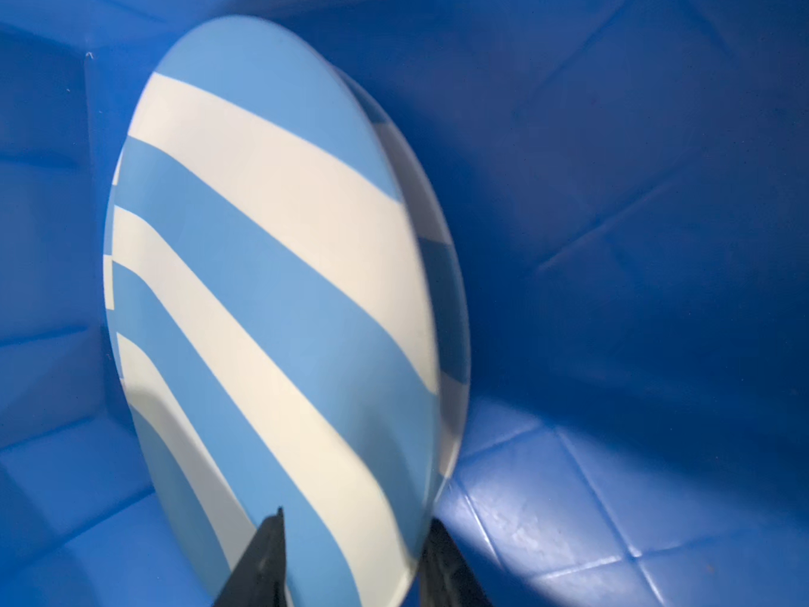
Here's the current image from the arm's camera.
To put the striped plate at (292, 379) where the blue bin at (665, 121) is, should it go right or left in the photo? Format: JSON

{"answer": "right"}

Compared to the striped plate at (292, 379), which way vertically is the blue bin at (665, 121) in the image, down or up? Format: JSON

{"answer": "up"}

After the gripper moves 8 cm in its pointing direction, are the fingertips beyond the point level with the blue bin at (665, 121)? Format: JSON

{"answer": true}

